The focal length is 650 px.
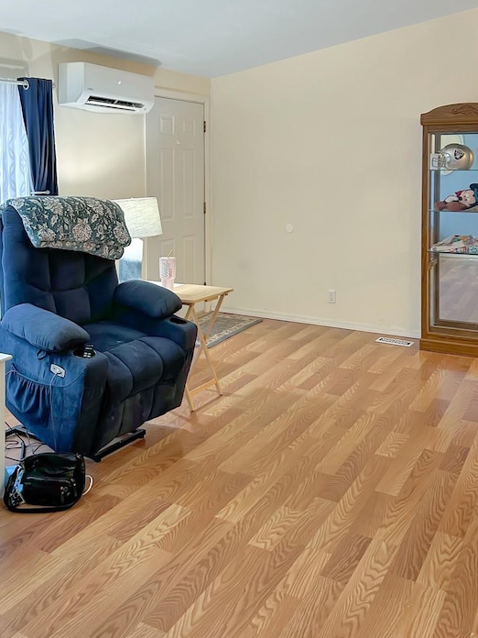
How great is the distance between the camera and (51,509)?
2599mm

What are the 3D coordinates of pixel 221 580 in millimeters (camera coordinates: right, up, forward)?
(-60, -878, 2194)

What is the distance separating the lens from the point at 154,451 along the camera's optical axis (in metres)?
3.21

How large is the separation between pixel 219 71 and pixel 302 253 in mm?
1777

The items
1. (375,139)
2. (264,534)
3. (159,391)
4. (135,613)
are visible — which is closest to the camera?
(135,613)

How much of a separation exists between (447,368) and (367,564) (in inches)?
99.7

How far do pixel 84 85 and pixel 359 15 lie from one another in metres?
2.00

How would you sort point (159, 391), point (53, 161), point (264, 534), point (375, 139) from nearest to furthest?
point (264, 534)
point (159, 391)
point (53, 161)
point (375, 139)

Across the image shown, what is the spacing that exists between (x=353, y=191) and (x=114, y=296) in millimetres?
2596

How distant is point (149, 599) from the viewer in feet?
6.86

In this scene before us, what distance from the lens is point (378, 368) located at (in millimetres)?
4564

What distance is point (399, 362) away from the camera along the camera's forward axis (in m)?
4.70

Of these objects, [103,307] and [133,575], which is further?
[103,307]

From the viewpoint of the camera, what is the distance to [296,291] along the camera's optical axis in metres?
5.92

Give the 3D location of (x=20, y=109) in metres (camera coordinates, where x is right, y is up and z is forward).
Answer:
(-1.36, 1.30, 3.99)

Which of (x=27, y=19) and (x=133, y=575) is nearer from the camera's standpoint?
(x=133, y=575)

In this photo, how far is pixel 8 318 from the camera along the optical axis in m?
3.09

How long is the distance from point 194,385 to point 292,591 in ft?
6.88

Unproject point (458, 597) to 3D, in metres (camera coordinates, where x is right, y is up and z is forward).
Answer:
(0.71, -0.89, 2.12)

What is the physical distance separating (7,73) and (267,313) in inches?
122

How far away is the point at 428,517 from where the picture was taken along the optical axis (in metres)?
2.61

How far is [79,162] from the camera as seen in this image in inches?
179
